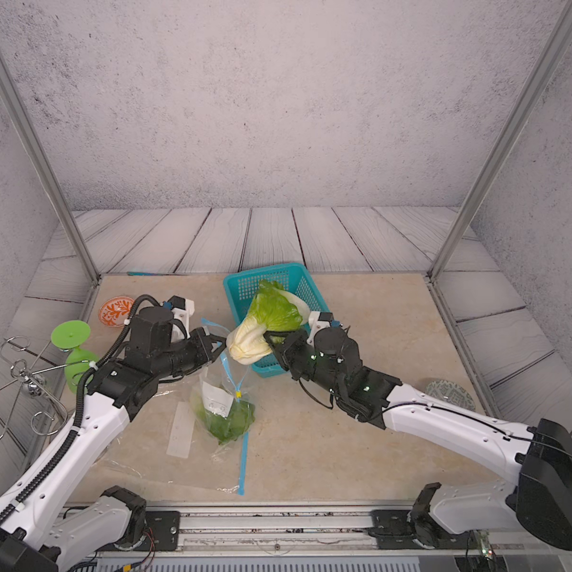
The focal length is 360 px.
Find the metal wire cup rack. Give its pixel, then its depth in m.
(28, 373), 0.646 m
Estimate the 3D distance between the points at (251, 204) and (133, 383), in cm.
71.1
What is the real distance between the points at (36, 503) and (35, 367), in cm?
31.3
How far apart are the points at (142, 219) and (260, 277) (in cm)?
40.7
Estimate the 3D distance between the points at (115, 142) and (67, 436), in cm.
75.8
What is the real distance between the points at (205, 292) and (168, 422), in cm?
44.6
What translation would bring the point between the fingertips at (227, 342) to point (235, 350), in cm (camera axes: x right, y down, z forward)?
1.9, 1.2, -3.3
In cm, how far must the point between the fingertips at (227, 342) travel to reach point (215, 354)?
6.0
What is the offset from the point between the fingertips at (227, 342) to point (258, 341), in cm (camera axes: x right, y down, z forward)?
6.4, -0.4, -1.0
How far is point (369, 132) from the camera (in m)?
0.916
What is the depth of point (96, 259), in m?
1.224
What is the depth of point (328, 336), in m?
0.597
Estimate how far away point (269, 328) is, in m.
0.770
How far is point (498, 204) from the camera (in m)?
0.964
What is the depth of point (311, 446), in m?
0.868
